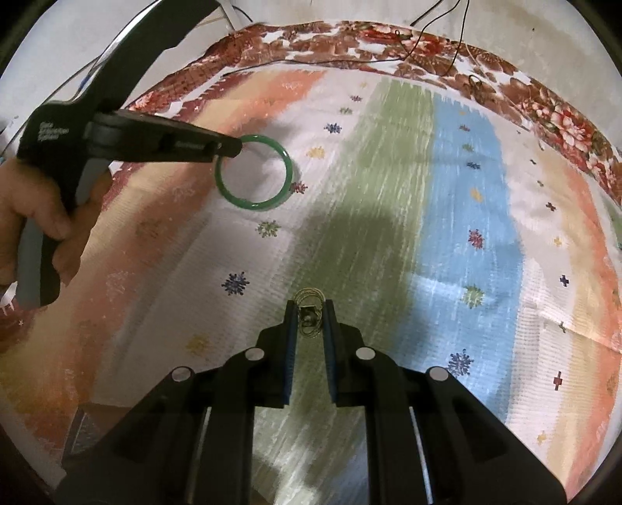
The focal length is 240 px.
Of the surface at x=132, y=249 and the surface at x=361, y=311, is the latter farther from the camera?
no

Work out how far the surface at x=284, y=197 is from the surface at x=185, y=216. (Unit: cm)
10.9

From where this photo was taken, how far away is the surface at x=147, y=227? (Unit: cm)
22.5

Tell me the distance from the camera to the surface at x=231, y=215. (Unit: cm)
22.4

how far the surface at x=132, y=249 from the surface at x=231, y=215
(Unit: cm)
12.4

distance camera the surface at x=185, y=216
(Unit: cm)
22.8

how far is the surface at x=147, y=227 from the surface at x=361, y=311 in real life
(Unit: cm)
24.1

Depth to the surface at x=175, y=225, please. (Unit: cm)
22.4

